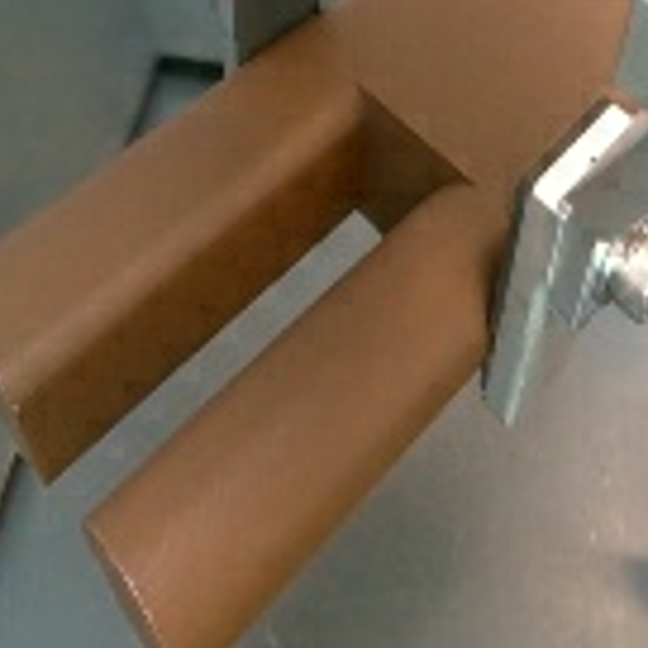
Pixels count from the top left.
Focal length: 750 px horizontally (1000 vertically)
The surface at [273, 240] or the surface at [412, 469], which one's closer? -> surface at [273, 240]
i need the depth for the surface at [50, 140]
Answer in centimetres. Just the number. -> 26.7
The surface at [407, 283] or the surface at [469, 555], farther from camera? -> surface at [469, 555]
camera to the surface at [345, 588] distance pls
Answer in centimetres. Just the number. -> 21.8
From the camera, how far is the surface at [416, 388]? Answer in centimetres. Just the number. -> 13.2
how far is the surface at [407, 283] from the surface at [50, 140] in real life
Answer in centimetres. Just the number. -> 17.6
